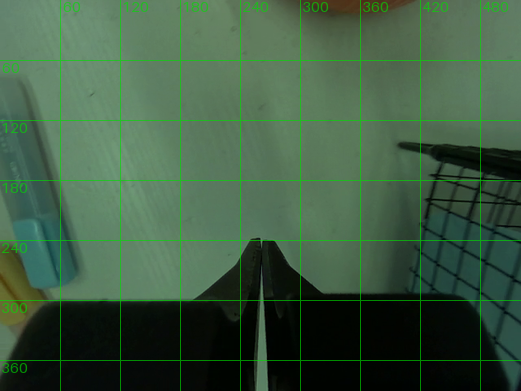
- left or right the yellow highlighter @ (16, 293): Left
